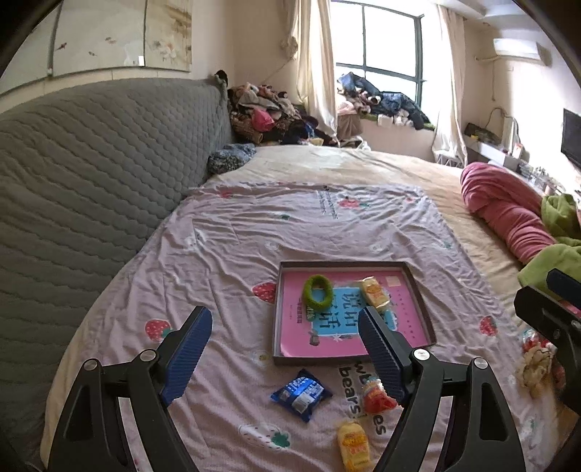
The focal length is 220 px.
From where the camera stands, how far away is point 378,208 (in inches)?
29.24

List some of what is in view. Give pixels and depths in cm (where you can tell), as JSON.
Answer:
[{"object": "grey quilted headboard", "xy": [91, 182]}, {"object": "red-orange snack pack", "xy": [376, 398], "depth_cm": 25.1}, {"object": "blue snack pack", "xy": [301, 394], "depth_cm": 28.8}, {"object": "shallow dark tray", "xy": [421, 301], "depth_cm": 40.3}, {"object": "green hair scrunchie", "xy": [318, 292], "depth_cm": 47.2}, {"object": "yellow snack pack", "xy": [374, 292], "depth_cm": 43.0}]

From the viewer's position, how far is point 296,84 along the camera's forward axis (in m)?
1.978

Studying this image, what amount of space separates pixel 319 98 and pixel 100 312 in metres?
2.523

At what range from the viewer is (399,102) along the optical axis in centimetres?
211.5

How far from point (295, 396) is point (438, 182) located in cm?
129.6

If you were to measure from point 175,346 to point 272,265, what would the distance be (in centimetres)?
45.7

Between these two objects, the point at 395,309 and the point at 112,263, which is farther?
the point at 112,263

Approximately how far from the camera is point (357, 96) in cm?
219.9

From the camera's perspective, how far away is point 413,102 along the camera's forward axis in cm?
216.3

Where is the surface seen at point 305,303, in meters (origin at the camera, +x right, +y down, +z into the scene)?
(0.037, 0.112, 0.450)

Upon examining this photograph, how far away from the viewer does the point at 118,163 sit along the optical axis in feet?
1.721

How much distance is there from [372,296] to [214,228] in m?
0.482

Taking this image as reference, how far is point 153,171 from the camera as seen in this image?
2.312 ft

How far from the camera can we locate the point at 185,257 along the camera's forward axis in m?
0.555

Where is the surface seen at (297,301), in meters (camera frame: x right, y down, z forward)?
(0.022, 0.109, 0.454)

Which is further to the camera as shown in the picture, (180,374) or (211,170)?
(211,170)

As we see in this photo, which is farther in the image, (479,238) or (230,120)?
(230,120)
